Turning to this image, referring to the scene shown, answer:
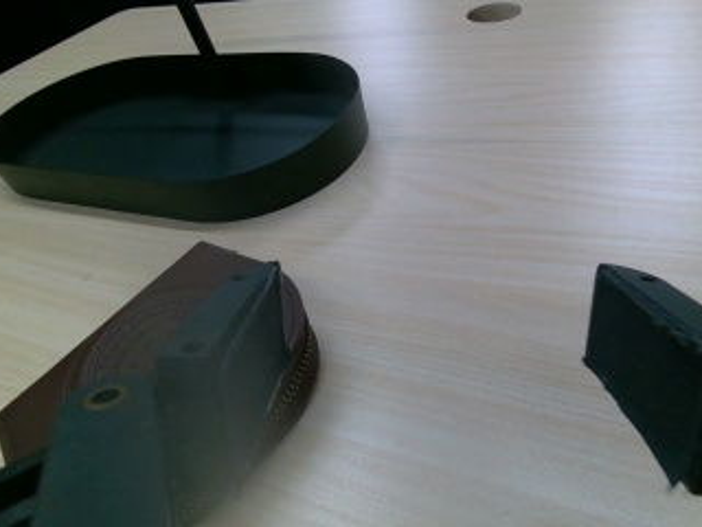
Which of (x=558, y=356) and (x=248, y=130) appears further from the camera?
(x=248, y=130)

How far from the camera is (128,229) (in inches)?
11.56

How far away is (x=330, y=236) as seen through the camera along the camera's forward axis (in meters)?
0.25

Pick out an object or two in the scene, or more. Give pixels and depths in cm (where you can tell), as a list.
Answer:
- brown leather pouch (150, 352)
- black oval tray (205, 187): 25.9 cm

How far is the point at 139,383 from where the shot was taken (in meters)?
0.07

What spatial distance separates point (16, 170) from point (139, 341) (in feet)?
0.71

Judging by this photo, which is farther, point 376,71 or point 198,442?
point 376,71

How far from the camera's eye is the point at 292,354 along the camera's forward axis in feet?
0.54

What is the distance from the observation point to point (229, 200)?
0.26 meters

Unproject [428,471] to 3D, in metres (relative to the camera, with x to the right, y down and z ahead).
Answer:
(0.026, 0.068, 0.154)

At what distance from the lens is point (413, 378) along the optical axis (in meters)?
0.18

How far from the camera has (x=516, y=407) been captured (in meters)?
0.16

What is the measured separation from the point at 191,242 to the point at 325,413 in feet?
0.46

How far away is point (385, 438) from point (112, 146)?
32.4cm

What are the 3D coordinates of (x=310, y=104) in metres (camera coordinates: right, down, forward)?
(-0.029, -0.116, 0.350)

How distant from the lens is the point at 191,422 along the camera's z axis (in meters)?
0.07

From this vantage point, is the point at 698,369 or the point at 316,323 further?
the point at 316,323

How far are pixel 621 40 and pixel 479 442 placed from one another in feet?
1.05
